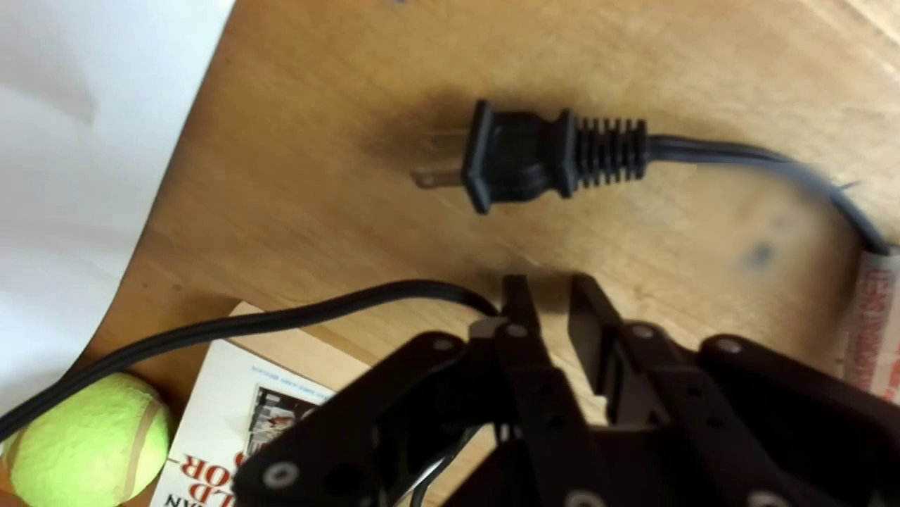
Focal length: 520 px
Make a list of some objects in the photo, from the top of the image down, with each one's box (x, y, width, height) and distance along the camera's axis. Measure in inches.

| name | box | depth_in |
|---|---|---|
| white paper sheet | [0, 0, 233, 413] | 6.4 |
| black power plug | [414, 100, 236, 114] | 5.0 |
| white paperback book | [150, 341, 184, 166] | 8.5 |
| green tennis ball | [3, 373, 168, 134] | 8.7 |

